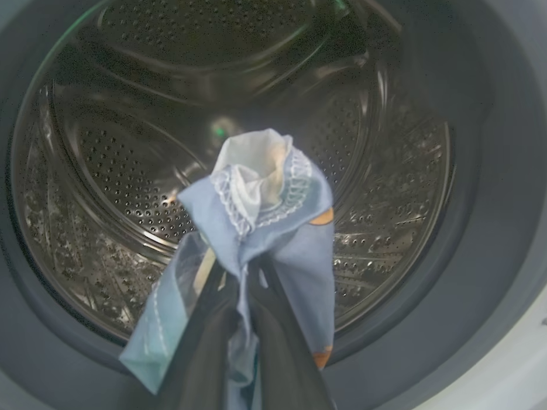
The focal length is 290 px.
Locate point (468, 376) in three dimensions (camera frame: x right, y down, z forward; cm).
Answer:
(12.3, 10.9, 18.9)

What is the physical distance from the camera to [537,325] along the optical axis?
177 mm

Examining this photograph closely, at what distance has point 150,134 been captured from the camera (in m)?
0.374

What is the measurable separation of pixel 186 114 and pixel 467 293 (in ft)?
1.125

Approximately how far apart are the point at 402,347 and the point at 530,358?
0.078 meters

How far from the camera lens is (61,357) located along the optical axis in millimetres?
170

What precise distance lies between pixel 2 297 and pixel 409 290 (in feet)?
0.881

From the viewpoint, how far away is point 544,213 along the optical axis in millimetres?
141

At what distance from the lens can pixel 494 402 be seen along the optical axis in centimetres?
21.4

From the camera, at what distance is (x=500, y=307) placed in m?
0.172

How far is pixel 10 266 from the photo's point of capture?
15.2 cm

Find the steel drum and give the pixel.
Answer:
(128, 171)

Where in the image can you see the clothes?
(262, 193)

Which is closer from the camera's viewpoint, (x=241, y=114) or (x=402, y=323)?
(x=402, y=323)

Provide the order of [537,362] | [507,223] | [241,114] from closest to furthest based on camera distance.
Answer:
[507,223], [537,362], [241,114]

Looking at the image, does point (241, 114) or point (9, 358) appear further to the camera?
point (241, 114)

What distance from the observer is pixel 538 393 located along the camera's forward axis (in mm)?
210

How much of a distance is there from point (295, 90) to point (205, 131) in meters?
0.131

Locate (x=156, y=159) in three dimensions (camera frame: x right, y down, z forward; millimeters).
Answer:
(-163, -62, 390)
